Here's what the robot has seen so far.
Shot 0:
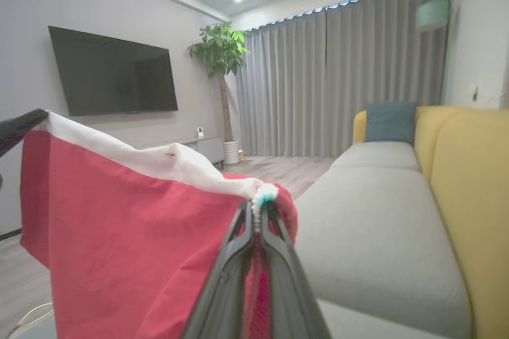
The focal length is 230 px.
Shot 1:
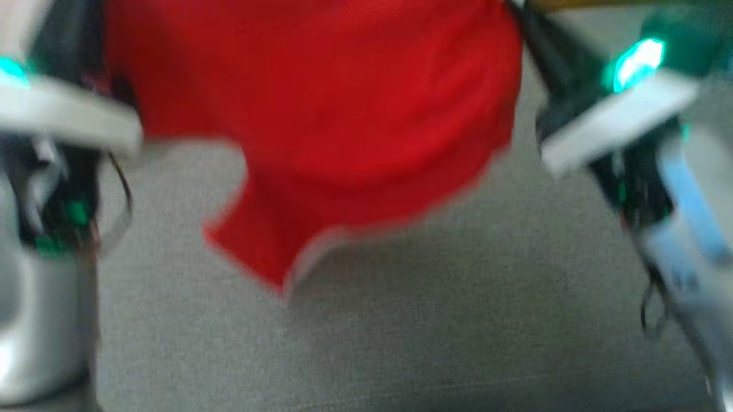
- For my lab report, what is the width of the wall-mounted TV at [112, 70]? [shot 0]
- 0.7 metres or so.
